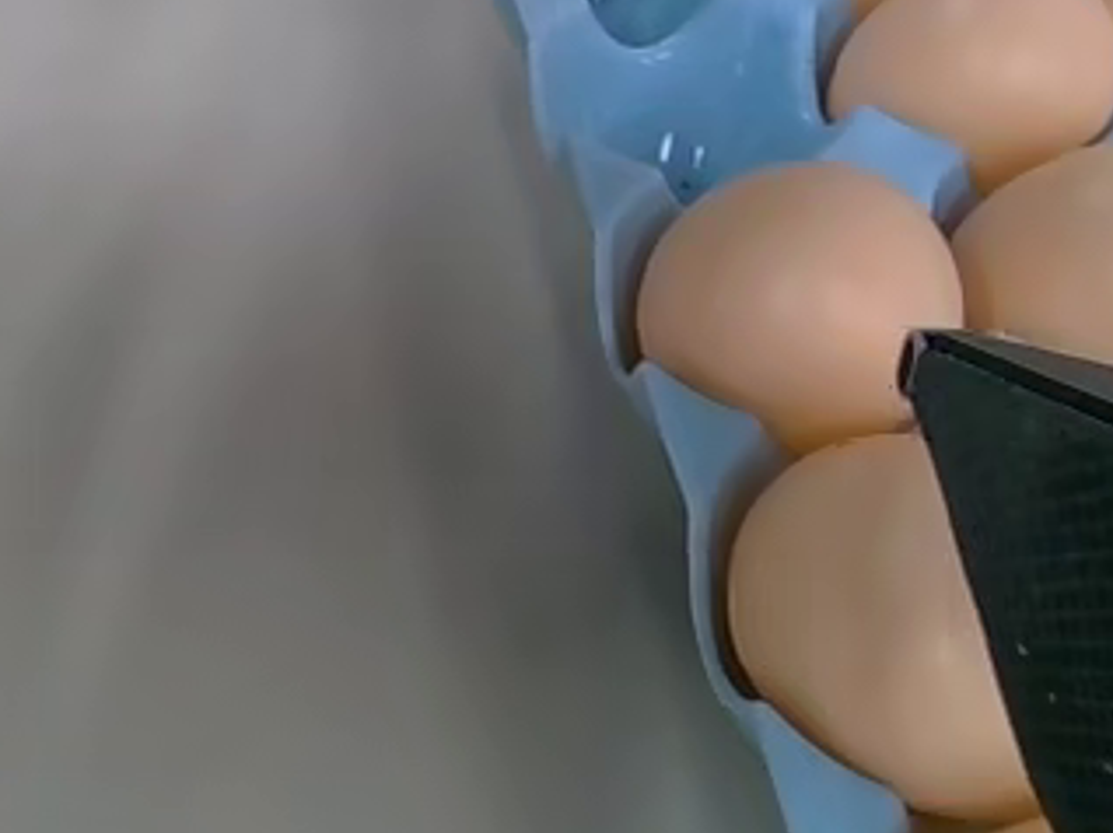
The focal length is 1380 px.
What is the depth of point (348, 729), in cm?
17.6
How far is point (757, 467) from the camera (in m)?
0.17
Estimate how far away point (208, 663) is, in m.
0.18
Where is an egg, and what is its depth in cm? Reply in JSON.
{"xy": [782, 292], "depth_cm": 17.1}
